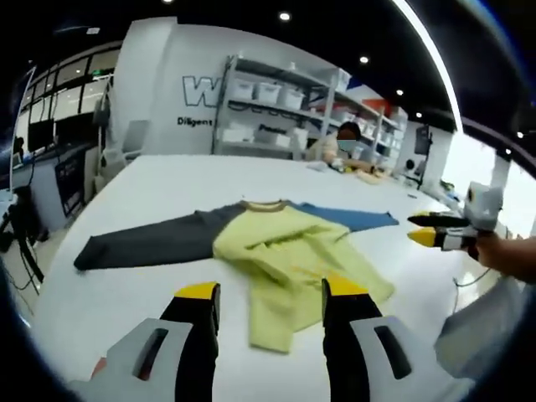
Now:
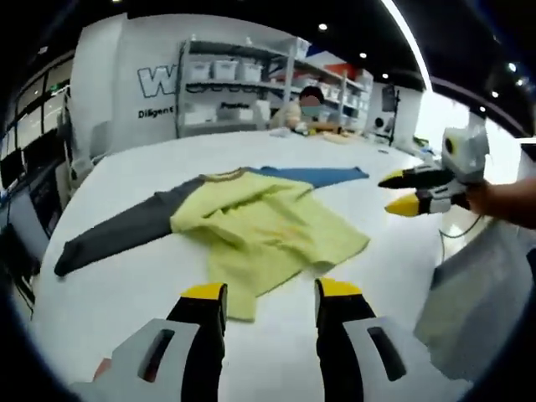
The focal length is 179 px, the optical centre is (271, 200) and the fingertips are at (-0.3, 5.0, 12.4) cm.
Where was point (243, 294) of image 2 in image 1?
[282, 328]
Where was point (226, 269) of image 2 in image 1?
[269, 304]
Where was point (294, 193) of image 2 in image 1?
[332, 235]
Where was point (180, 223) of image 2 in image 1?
[222, 249]
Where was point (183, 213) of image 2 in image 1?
[226, 239]
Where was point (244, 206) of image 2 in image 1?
[287, 242]
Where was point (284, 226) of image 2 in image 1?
[322, 268]
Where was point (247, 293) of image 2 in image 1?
[285, 328]
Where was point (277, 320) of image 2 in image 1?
[308, 353]
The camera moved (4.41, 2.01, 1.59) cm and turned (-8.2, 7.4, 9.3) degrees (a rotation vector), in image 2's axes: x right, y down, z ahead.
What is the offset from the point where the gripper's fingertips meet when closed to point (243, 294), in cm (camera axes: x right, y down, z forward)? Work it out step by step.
In image 1: (282, 328)
Lens distortion: too large to triangulate
Depth by eye ≈ 18.0 cm
Right of the camera ≈ -3.1 cm
Down from the camera ≈ 10.6 cm
From the fingertips = (right, down, depth) - fingertips = (-3.1, 10.6, 18.0) - (-0.3, 5.0, 12.4) = (-2.8, 5.6, 5.6) cm
Between the fingers? no
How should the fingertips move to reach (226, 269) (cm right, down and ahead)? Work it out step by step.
In image 1: (269, 304)
Lens distortion: too large to triangulate
Depth by eye ≈ 20.0 cm
Right of the camera ≈ -5.5 cm
Down from the camera ≈ 8.3 cm
From the fingertips = (right, down, depth) - fingertips = (-5.5, 8.3, 20.0) - (-0.3, 5.0, 12.4) = (-5.2, 3.3, 7.6) cm
Between the fingers? no
